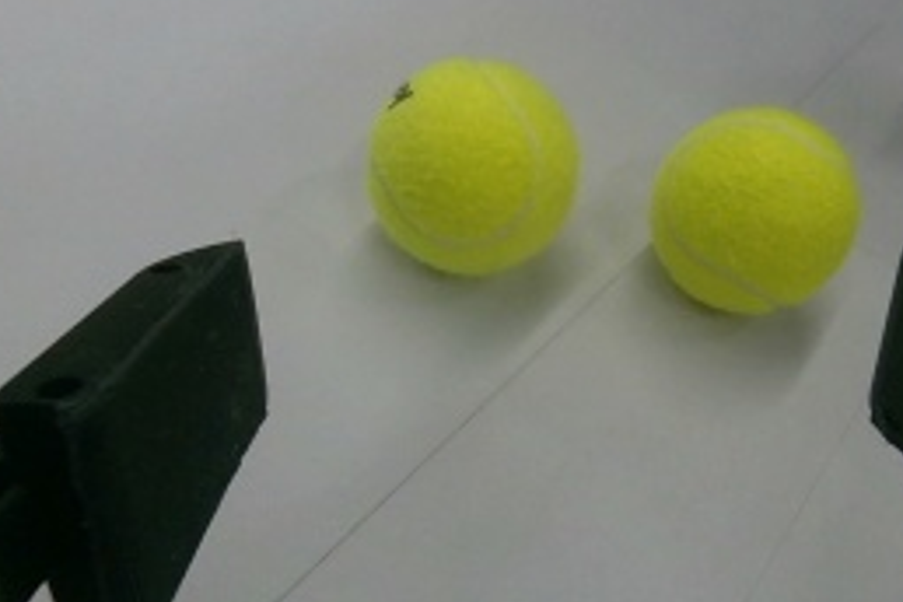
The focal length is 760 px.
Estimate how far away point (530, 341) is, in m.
0.24
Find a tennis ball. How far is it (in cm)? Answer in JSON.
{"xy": [474, 173], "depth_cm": 21.1}
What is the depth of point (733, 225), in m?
0.23
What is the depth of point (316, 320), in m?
0.23
